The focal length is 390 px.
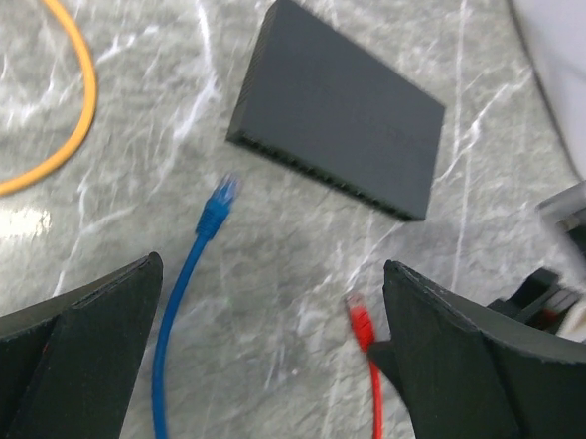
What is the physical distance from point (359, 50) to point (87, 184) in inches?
7.77

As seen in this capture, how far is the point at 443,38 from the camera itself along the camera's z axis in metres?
0.36

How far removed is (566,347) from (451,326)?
23 millimetres

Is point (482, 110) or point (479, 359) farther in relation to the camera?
point (482, 110)

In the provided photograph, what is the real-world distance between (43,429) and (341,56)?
10.07 inches

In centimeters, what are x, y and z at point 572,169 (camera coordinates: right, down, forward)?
(33.4, -6.0, 46.5)

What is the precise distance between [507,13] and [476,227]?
0.800 ft

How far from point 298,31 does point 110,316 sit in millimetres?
211

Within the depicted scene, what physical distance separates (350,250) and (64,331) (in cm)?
22.2

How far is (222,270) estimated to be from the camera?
23.6 cm

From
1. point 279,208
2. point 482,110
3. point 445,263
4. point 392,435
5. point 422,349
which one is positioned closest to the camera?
point 422,349

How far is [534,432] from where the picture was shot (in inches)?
2.46

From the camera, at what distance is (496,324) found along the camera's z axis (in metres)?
0.09

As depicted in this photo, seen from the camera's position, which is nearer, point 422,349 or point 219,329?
point 422,349

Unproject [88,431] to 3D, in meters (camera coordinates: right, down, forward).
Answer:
(-0.051, 0.053, 0.096)

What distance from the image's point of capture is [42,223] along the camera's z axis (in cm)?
19.0

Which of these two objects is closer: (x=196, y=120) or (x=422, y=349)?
(x=422, y=349)

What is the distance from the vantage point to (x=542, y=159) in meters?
0.43

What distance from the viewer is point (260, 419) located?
0.789 feet

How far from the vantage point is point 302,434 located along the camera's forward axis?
0.25m

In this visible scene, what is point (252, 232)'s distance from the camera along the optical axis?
248 millimetres

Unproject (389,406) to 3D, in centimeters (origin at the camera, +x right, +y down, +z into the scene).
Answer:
(7.4, 14.2, 29.4)

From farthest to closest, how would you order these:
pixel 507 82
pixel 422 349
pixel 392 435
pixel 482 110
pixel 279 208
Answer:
pixel 507 82 > pixel 482 110 > pixel 392 435 > pixel 279 208 > pixel 422 349
